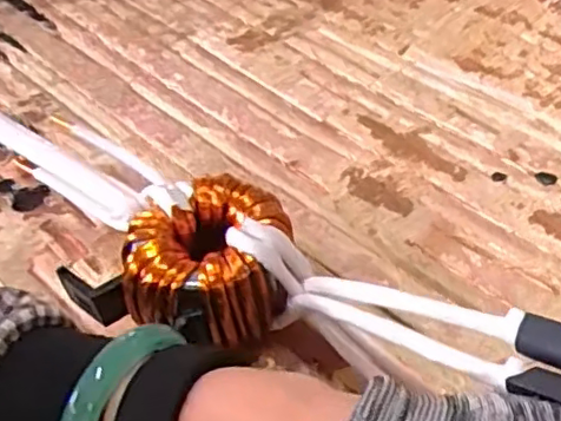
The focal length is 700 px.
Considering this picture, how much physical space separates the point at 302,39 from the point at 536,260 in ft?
0.931

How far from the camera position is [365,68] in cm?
53.6

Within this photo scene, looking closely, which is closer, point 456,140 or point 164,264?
point 164,264

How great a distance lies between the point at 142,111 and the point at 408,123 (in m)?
0.195

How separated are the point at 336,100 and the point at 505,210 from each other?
0.158 metres

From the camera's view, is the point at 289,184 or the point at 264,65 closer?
the point at 289,184

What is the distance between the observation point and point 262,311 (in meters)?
0.361

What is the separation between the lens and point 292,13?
1.973 ft

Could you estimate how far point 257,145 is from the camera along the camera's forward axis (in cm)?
49.2

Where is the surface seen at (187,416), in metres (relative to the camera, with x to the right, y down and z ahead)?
(-0.029, 0.067, 0.229)

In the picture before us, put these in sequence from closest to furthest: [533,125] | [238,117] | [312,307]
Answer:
[312,307] < [533,125] < [238,117]

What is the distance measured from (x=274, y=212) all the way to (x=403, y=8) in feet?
0.997

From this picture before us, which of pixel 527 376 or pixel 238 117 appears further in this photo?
pixel 238 117

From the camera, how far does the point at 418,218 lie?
1.383ft

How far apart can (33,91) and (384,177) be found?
28.9cm

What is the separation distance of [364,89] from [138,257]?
24.4 centimetres

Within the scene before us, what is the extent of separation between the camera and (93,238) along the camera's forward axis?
44.8cm

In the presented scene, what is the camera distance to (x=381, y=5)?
1.927 feet

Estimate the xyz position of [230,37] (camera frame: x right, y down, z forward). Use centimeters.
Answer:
(-3.9, -14.2, 58.7)

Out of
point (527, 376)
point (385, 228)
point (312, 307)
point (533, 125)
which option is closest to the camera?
point (527, 376)

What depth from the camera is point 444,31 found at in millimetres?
553

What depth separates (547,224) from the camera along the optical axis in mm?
402

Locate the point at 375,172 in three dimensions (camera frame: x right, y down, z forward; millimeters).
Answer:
(63, -25, 454)
